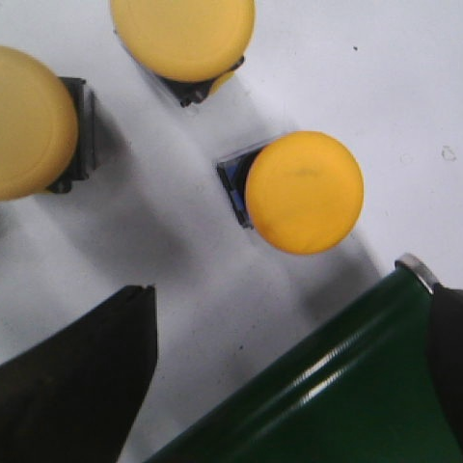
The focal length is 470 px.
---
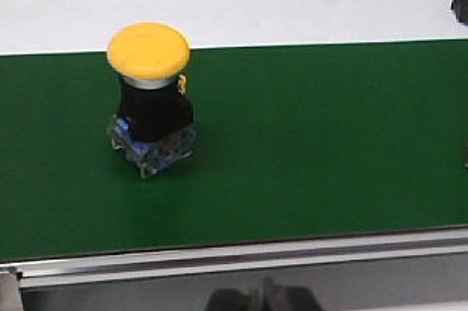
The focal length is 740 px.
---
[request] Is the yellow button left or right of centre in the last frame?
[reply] left
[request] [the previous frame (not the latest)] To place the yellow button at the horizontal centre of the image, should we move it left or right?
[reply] left
